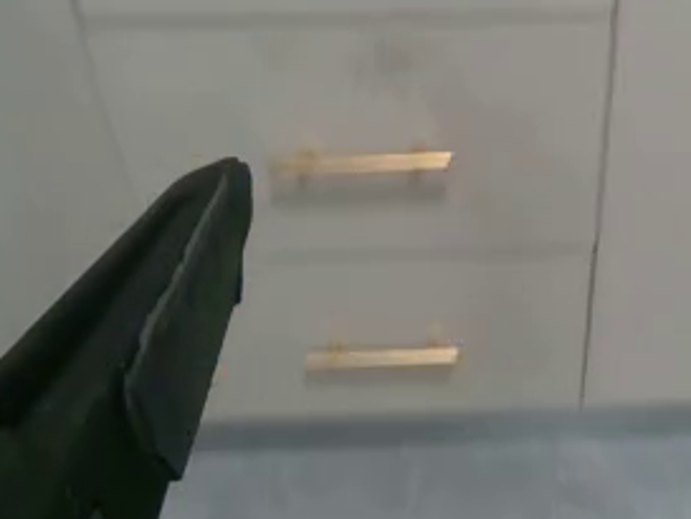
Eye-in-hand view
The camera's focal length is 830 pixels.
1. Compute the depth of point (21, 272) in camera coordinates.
about 823 millimeters
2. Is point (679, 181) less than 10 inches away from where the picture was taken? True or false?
false
